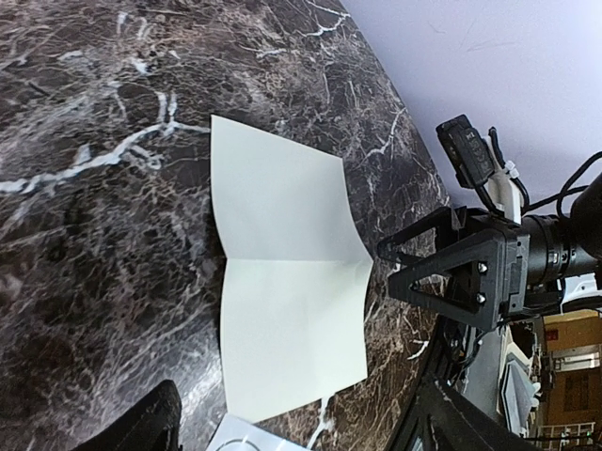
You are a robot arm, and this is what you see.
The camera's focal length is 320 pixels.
Query: quick check: the point at (166, 145) or the point at (116, 323) closer to cam?
Result: the point at (116, 323)
Query: quick check: the point at (400, 76) or the point at (198, 36) closer to cam?
Result: the point at (198, 36)
Query: quick check: the point at (386, 20) or the point at (47, 184) closer to cam?
Result: the point at (47, 184)
Query: Checking: how far is the point at (166, 145) from the point at (188, 248) (centimetres)?
Result: 6.4 centimeters
